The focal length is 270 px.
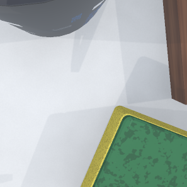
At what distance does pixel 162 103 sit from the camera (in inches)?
6.89

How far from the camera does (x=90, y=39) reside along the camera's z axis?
164mm

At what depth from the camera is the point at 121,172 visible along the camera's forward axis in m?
0.145

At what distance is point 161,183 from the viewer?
0.487ft

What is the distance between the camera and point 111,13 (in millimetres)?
163

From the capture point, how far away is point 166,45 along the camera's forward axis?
169 mm

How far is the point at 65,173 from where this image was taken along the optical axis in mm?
176

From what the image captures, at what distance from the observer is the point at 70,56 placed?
16.5 centimetres

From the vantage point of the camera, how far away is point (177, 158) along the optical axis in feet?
0.482
